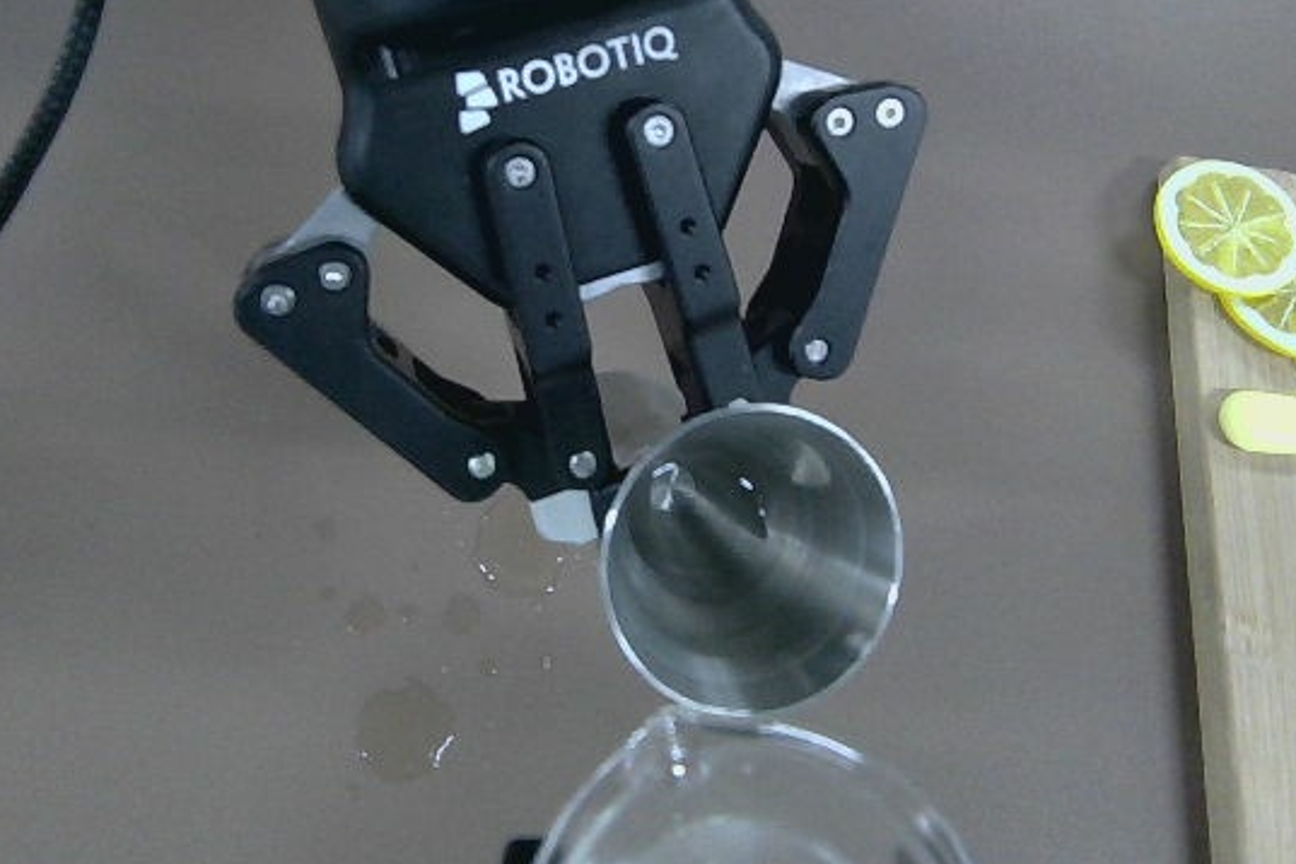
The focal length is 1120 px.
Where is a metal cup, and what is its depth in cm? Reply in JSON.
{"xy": [756, 529], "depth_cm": 21.0}
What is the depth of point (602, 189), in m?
0.208
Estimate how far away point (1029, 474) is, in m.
0.406
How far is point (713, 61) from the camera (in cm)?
20.6
